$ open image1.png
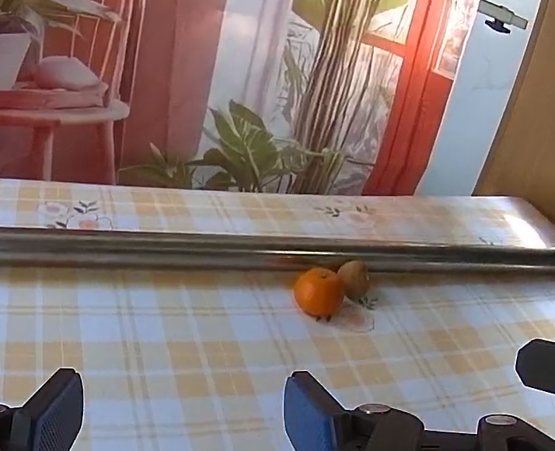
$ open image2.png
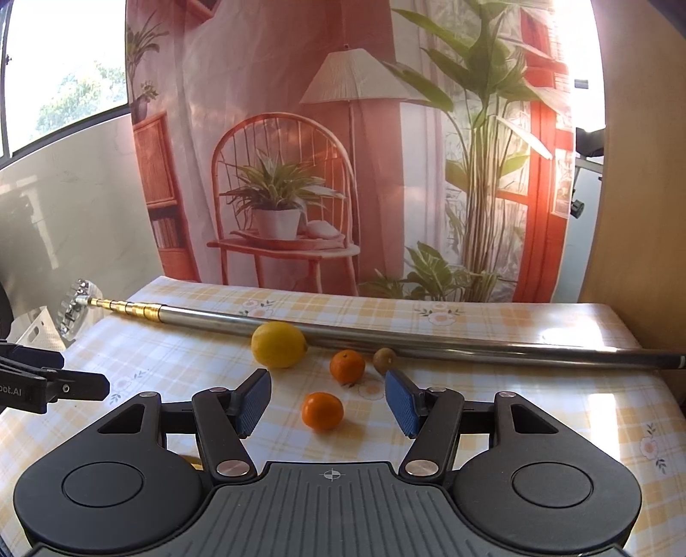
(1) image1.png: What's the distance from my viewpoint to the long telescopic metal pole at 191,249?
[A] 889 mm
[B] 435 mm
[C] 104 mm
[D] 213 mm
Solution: B
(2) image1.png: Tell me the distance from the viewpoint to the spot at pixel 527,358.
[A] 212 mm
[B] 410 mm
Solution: A
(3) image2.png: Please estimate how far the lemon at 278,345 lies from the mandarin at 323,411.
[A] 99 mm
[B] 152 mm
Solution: A
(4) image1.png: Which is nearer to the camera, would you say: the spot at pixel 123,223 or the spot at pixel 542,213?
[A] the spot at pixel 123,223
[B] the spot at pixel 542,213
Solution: A
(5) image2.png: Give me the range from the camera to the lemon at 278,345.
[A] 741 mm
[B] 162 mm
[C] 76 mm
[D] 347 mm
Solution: D
